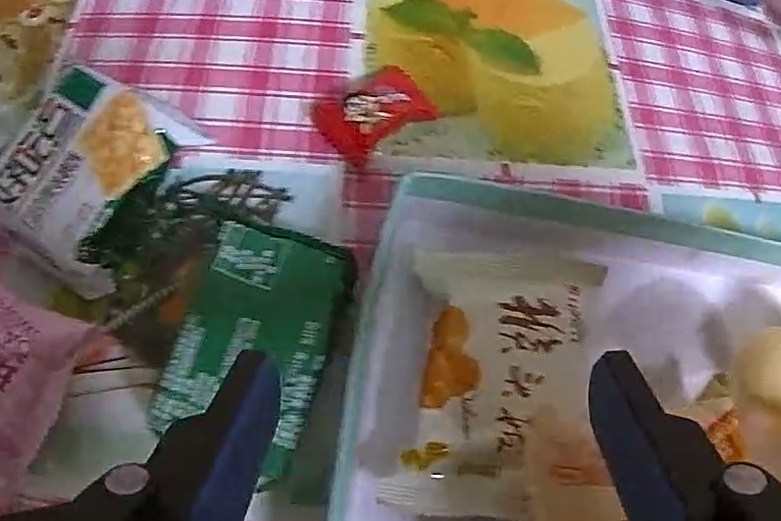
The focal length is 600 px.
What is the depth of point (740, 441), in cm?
17.0
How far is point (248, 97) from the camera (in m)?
0.224
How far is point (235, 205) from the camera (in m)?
0.206
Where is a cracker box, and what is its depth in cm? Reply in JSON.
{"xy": [91, 137], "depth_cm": 17.5}
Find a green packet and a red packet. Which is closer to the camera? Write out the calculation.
Green packet: at (272, 292), depth ≈ 17.1 cm
Red packet: at (381, 102), depth ≈ 21.7 cm
Depths: 17.1 < 21.7
Closer to the camera: green packet
